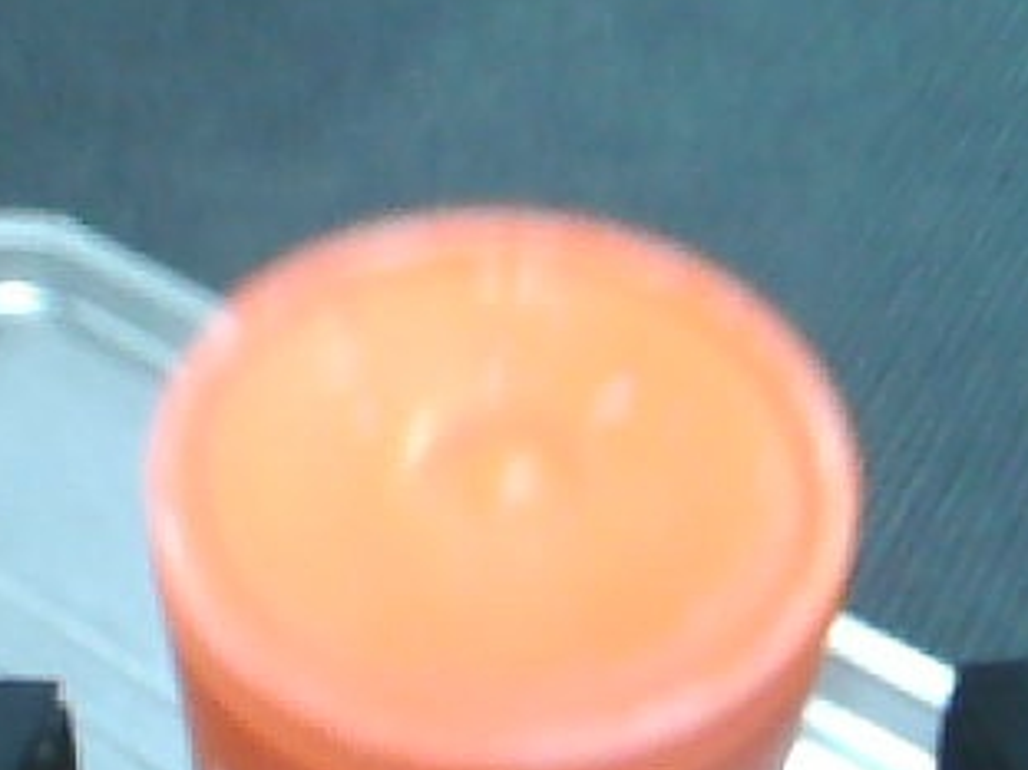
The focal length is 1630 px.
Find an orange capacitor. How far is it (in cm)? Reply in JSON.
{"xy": [507, 484], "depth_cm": 10.0}
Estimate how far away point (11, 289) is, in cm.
22.3
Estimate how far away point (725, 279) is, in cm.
23.5
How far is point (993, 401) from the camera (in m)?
0.22
